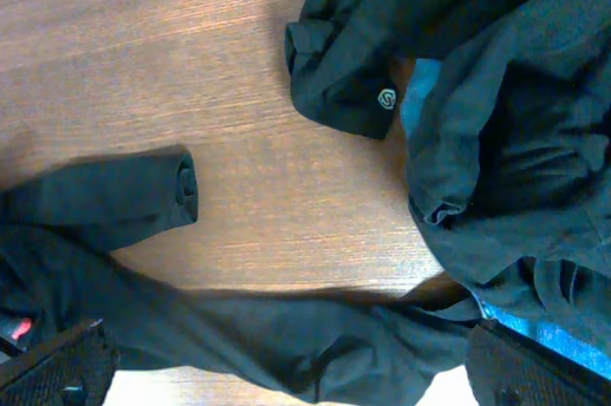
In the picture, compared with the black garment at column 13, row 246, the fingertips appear lower.
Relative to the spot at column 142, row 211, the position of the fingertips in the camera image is lower.
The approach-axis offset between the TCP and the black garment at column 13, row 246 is 231 millimetres.
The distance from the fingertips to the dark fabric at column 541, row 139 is 194 millimetres.
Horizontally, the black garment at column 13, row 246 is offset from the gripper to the left.
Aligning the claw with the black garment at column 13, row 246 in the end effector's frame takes 260 millimetres to the left and 116 millimetres down.
